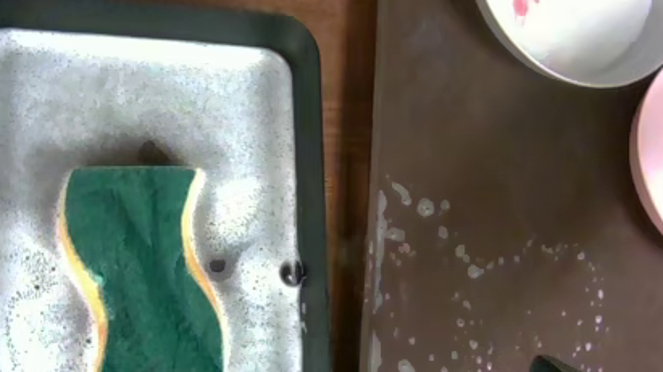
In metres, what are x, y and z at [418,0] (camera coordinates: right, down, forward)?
(0.058, -0.127, 0.371)

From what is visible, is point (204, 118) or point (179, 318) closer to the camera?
point (179, 318)

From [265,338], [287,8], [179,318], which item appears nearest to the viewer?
[179,318]

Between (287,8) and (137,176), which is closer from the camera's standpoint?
(137,176)

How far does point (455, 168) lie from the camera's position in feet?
1.163

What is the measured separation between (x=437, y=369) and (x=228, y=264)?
14.4cm

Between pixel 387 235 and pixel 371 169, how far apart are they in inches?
1.65

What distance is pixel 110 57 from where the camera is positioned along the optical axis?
28.3 cm

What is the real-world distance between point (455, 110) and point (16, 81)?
269mm

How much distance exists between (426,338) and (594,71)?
0.234 meters

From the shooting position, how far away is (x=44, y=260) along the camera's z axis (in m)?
0.252

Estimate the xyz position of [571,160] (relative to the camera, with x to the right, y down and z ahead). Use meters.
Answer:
(0.166, -0.018, 0.389)

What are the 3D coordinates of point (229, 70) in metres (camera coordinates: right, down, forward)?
(-0.060, -0.068, 0.305)

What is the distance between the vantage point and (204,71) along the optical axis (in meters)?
0.300

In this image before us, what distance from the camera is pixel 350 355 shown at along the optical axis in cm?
30.5

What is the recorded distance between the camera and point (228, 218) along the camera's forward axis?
0.288 meters

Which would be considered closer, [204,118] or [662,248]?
[204,118]

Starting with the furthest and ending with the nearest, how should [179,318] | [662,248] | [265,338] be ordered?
[662,248] > [265,338] > [179,318]

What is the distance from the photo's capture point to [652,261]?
1.297ft

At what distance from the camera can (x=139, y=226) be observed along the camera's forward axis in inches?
9.66

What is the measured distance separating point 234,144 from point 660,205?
30.9 cm

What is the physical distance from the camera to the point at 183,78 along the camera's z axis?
0.295 meters

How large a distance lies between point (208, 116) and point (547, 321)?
253 mm
